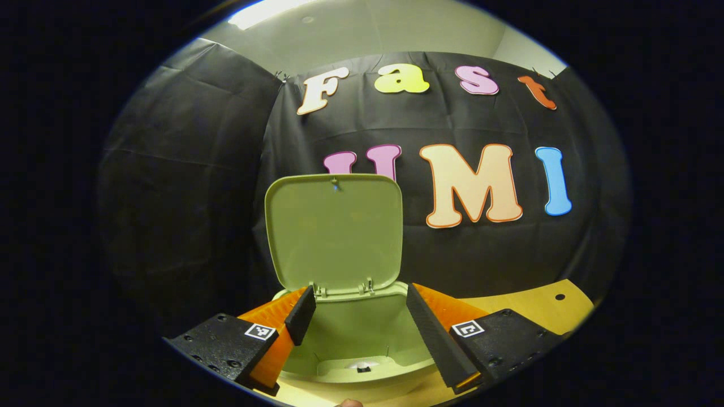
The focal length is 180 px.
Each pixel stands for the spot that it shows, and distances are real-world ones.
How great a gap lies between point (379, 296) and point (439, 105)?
72.2cm

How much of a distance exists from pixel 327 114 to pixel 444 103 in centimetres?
49.0

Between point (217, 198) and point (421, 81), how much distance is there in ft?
3.198

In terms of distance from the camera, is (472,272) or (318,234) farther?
(472,272)

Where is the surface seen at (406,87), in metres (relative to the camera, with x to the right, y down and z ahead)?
(0.187, -0.564, 0.583)

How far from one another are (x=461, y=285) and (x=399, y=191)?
56.5cm

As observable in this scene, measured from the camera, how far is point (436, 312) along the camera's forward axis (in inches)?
3.58

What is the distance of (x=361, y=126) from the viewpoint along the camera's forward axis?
635 millimetres

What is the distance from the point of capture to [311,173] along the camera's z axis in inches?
28.69

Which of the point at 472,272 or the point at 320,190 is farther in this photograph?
the point at 472,272

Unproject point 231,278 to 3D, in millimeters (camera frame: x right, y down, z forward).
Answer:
(-544, 338, 554)

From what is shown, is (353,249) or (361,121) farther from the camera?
(361,121)

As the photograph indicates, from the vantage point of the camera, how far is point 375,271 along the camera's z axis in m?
0.271

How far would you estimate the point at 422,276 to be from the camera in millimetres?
596

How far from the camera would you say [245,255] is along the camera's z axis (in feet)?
2.160

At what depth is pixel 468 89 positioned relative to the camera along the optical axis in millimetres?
500

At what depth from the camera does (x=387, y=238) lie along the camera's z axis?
267mm

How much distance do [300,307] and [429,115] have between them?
0.718 m

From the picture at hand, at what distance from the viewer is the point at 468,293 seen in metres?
0.542

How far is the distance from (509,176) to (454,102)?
0.379 meters

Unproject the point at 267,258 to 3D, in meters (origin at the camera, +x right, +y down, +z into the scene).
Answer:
(-0.455, 0.283, 0.758)
